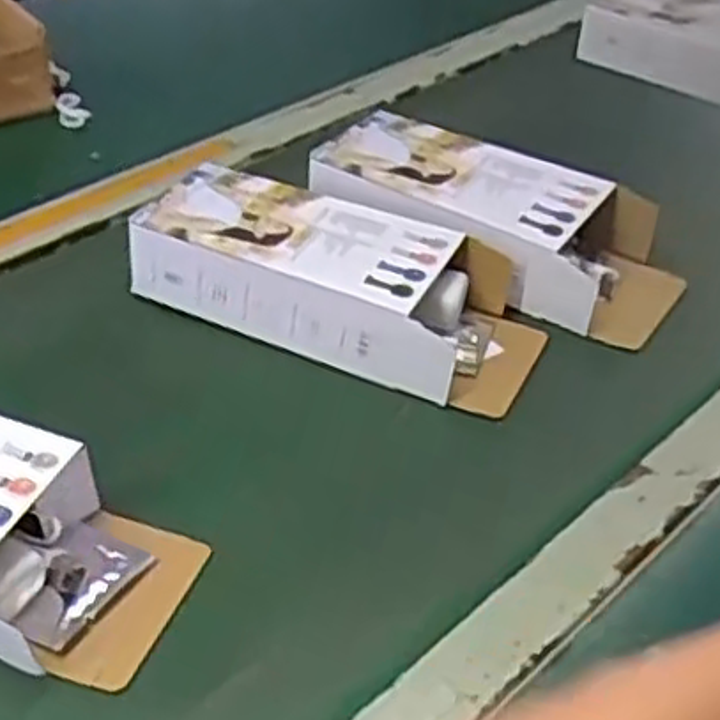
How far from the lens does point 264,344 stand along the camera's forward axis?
0.665m

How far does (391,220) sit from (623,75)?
434mm

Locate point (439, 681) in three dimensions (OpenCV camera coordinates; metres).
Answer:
(0.035, 0.143, 0.469)

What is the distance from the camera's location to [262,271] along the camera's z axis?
2.105ft

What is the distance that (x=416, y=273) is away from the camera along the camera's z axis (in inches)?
25.41

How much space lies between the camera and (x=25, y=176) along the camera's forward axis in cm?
89.5

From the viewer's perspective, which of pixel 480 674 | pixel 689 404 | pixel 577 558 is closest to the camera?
pixel 480 674

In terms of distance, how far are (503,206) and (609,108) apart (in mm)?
372

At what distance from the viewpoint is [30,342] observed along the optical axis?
65.8 centimetres

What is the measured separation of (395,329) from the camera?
24.42 inches

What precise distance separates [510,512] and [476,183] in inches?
9.14

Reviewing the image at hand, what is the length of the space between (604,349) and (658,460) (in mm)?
110

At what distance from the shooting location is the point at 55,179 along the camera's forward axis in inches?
35.86

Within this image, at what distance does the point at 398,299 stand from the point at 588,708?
35.0 cm

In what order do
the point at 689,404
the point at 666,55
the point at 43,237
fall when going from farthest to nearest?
the point at 666,55
the point at 43,237
the point at 689,404

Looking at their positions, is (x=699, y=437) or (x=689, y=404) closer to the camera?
(x=699, y=437)

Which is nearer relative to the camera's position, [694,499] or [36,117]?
[694,499]

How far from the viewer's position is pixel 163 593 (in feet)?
1.664

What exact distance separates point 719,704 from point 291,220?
44.2 cm

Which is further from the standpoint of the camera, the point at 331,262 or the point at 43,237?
the point at 43,237

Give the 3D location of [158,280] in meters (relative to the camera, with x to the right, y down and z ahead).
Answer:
(-0.127, -0.050, 0.678)

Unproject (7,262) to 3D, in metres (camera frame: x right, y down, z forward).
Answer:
(-0.238, -0.065, 0.730)

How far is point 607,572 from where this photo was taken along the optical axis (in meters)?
0.530
